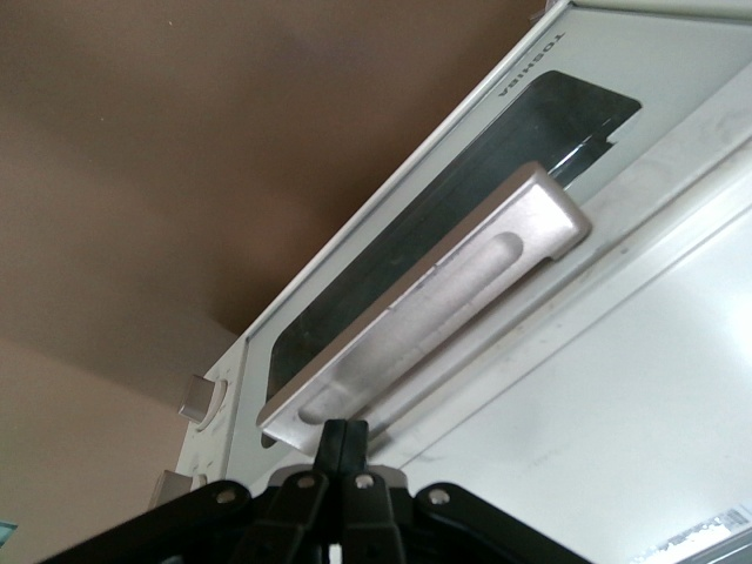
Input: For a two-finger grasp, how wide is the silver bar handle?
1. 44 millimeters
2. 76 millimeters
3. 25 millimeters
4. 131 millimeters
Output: 3.
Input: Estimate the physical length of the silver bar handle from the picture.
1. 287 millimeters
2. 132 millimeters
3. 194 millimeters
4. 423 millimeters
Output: 2.
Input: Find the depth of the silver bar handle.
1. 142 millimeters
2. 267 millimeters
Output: 1.
